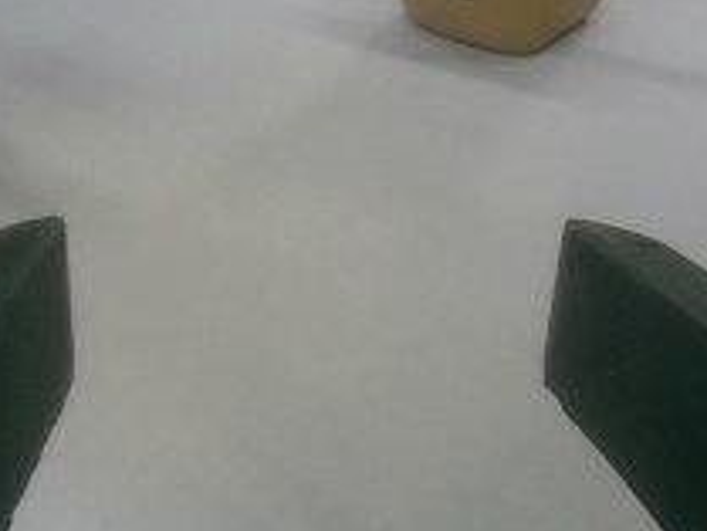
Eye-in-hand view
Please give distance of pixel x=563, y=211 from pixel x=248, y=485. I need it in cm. They're about 13.1cm apart.
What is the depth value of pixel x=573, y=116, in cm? Close to 28.0cm.
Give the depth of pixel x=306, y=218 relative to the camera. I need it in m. Roughly 0.248m.
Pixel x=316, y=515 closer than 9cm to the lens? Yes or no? No.
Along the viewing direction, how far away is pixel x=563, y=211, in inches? Approximately 9.6in.
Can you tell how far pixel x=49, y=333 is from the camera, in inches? Around 3.6in.
